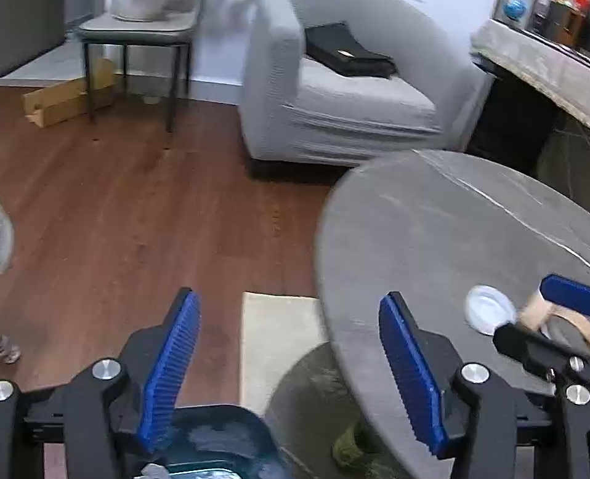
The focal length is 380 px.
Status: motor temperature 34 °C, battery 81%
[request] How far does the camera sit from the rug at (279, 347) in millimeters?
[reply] 804
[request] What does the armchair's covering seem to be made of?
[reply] It seems to be made of fabric.
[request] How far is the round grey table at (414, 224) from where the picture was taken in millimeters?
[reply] 329
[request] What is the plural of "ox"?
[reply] The plural of "ox" is "oxen".
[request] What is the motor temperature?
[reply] The motor temperature is 34 °C.
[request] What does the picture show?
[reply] It shows a room with a brown floor, a light grey armchair, another chair and a rounded grey table, seen past black and blue gripper fingers.
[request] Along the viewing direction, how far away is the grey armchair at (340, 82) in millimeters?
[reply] 1085
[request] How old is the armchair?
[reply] I can't tell the armchair's age from a photo.
